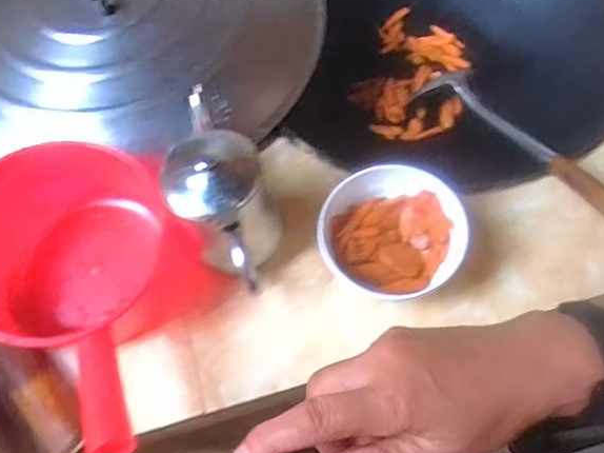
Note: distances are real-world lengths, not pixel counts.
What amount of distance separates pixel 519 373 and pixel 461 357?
1.14 inches

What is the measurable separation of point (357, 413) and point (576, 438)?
15.0 cm

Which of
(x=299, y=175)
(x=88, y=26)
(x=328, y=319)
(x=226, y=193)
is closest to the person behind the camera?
(x=226, y=193)

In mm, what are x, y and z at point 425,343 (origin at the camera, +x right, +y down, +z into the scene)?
(60, 57, 278)

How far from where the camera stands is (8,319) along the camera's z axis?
0.601m

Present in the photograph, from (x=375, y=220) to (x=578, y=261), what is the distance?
22.1cm

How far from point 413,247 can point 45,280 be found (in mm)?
376

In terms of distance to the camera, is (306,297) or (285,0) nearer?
(306,297)

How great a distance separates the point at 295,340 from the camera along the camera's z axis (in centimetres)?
59.6

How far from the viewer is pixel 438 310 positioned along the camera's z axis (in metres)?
0.589

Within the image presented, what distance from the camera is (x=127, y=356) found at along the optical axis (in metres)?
0.609

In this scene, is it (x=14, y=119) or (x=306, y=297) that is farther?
(x=14, y=119)

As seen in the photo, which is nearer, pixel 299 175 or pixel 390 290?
pixel 390 290

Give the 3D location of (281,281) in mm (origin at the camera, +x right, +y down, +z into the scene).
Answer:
(-18, 59, 621)

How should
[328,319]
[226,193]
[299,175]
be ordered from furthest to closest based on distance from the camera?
[299,175] → [328,319] → [226,193]

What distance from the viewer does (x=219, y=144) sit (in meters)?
0.533

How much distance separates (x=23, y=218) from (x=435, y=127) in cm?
53.0

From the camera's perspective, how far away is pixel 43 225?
63.1 centimetres

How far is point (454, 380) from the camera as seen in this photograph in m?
0.263

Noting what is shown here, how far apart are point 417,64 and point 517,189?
35.2 cm

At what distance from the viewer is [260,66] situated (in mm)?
704

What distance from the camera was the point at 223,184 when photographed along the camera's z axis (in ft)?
1.737

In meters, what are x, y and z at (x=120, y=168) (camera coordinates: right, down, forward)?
(-0.171, -0.054, 0.612)
